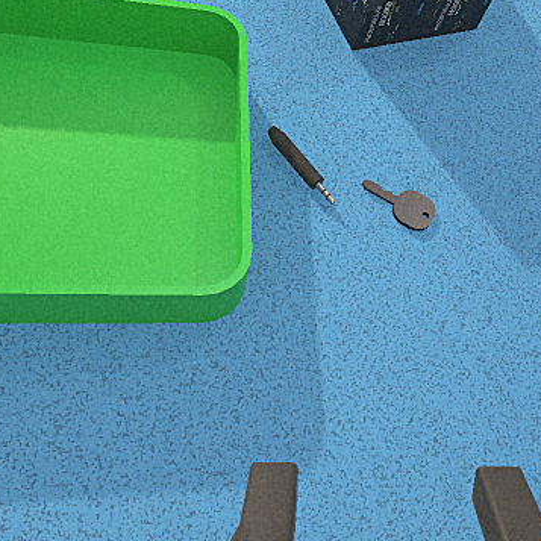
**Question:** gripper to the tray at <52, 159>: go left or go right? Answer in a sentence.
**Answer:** To line up with the tray at <52, 159>, the gripper must shift left.

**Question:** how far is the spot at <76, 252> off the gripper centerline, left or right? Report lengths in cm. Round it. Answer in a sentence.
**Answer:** Compared with the fingertips, the spot at <76, 252> sits off to the side by 13 cm left.

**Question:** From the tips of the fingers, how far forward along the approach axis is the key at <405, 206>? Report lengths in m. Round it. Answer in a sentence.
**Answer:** Moving straight along its axis, the tool tip reaches the level of the key at <405, 206> after 0.23 m.

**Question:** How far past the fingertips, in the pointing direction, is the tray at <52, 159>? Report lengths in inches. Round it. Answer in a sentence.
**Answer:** The approach depth from the fingertips to the tray at <52, 159> is about 8 in.

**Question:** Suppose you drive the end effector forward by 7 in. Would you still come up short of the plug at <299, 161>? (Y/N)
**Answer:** Y.

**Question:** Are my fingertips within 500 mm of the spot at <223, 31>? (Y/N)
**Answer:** Y.

